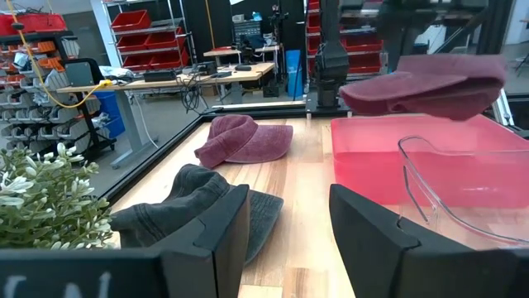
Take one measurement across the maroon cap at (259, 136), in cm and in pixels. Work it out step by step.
True span ≈ 17.6 cm
Edges: (205, 143), (292, 133)
Span in pixels = √((292 − 205)² + (143 − 133)²) = 88 px
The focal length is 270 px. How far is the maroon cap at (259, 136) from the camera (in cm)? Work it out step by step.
Distance = focal length × true span / span in pixels = 270 × 17.6 / 88 = 54.0 cm
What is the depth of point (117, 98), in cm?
235.0
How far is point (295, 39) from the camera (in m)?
3.437
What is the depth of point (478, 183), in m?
0.332
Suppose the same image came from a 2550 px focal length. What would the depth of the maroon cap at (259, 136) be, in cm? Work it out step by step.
Distance = focal length × true span / span in pixels = 2550 × 17.6 / 88 = 510.0 cm
